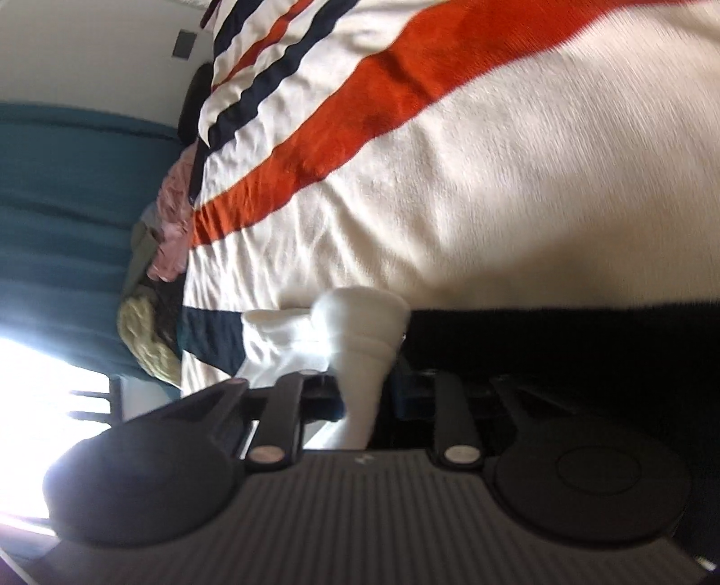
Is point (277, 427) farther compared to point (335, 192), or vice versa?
point (335, 192)

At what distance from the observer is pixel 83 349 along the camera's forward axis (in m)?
1.211

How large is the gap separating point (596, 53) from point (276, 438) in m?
0.163

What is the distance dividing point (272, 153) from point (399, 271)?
0.284 m

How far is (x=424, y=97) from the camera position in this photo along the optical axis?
0.545ft

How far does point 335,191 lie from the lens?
24.4 centimetres

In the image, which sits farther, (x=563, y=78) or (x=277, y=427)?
(x=563, y=78)

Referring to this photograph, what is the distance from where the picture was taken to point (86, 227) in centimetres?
131.7

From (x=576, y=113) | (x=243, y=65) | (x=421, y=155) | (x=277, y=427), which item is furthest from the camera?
(x=243, y=65)

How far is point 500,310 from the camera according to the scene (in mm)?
125

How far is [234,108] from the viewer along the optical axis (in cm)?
54.3

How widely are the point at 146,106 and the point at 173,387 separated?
158.7 centimetres

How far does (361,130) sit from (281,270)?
5.91 inches

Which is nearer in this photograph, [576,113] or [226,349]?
[576,113]

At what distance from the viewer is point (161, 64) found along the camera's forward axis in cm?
115.9

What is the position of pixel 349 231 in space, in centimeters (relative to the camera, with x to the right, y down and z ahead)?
(-1.2, -3.2, 21.7)

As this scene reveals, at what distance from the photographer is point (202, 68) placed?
123.9 centimetres

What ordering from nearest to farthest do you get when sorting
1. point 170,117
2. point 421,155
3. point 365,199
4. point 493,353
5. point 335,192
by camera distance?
point 493,353 < point 421,155 < point 365,199 < point 335,192 < point 170,117

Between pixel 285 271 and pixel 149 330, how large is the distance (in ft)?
4.253

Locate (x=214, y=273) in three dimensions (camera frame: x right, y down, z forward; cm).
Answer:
(-25.2, -1.3, 51.4)

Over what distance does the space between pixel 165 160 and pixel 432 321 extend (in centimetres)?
207.6

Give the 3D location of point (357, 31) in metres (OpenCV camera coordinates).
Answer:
(-0.009, -0.224, 0.241)

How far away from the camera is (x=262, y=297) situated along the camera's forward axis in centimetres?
34.7
